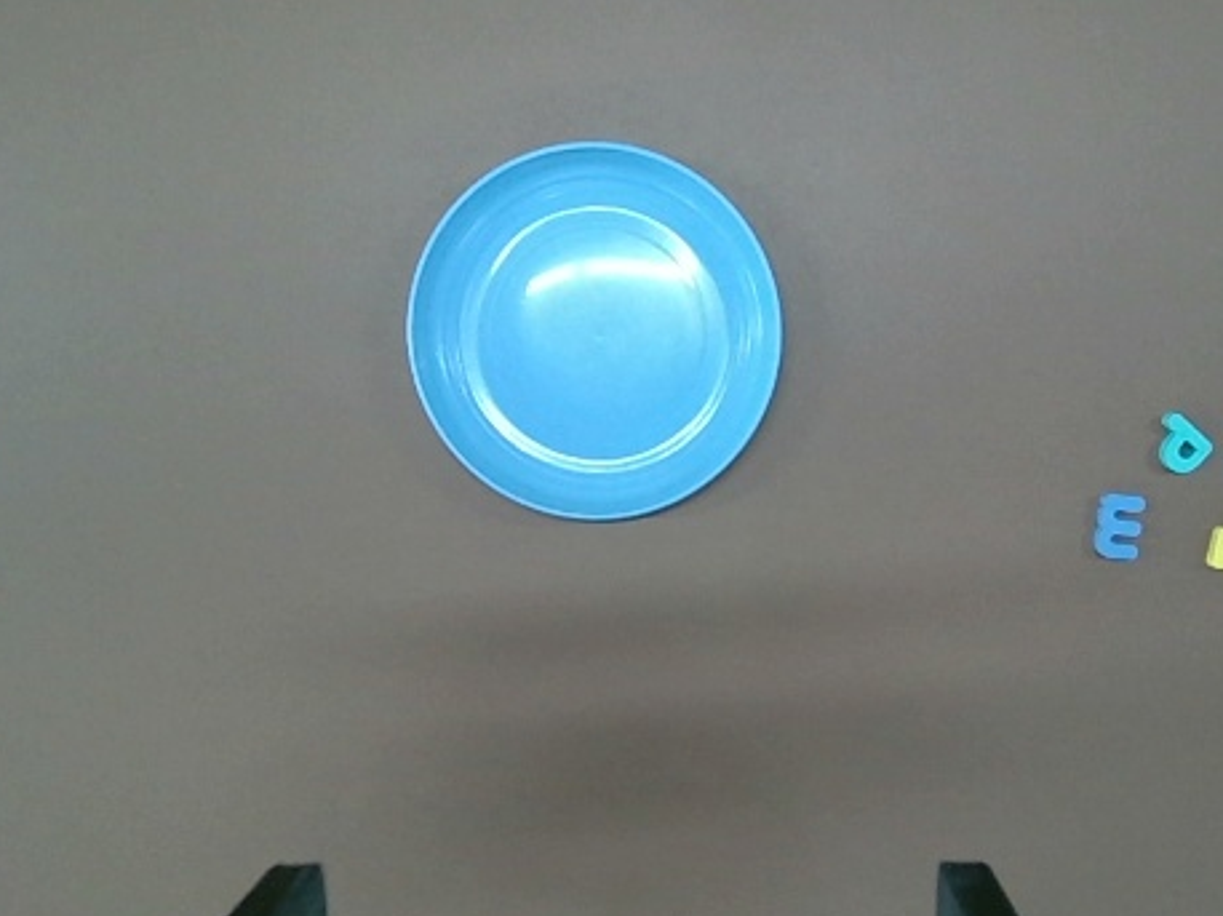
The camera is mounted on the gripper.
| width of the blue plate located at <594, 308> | 20 cm. |
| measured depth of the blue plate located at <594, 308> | 56 cm. |
